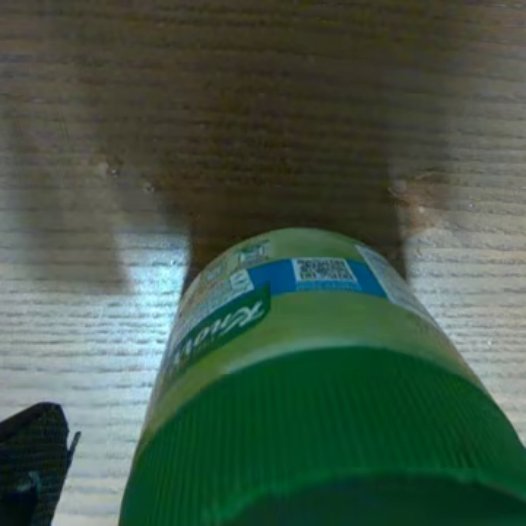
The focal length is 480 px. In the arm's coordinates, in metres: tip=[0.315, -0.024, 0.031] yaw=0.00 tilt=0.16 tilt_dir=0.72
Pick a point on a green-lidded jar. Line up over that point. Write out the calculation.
Green-lidded jar: at (328, 422)
Where the gripper would land: (275, 327)
Error right in the image ≈ 0.001 m
Error up in the image ≈ 0.027 m, after correcting for the viewing angle (in raw pixels, the point is below the landing spot)
Image right, in the arm's axes = (cos(yaw), sin(yaw)) = (cos(0.00), sin(0.00)) = (1.000, 0.000)
Image up, in the arm's axes = (-sin(yaw), cos(yaw)) = (0.000, 1.000)
Move = error right * image right + error up * image up = 0.001 * (1.000, 0.000) + 0.027 * (0.000, 1.000) = (0.001, 0.027) m
Goal = tip + move = (0.315, -0.024) + (0.001, 0.027) = (0.316, 0.003) m
Length of the move = sqrt(0.001^2 + 0.027^2) = 0.027 m
Lined up before moving (within 0.02 m)? 0.027 >= 0.02, so no
